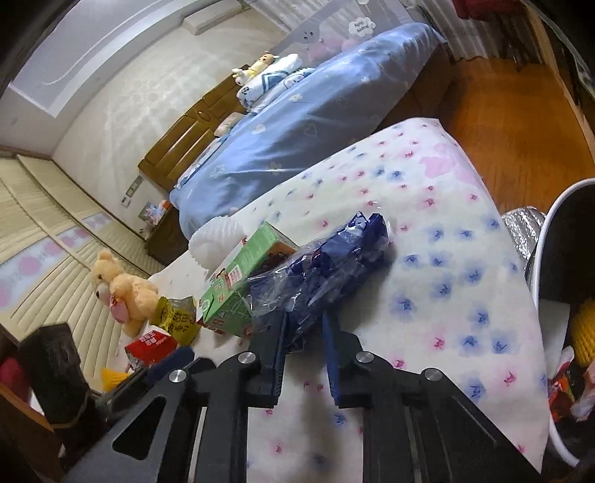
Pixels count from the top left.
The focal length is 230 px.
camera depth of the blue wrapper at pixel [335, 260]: 11.3 centimeters
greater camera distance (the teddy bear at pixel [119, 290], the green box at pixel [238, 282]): the teddy bear
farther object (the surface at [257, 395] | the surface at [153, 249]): the surface at [153, 249]
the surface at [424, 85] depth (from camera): 71.1 centimeters
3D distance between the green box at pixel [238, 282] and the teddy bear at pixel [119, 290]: 41.5 centimeters
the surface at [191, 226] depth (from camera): 50.1 centimeters
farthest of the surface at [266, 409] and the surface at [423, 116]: the surface at [423, 116]
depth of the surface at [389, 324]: 10.4 centimeters
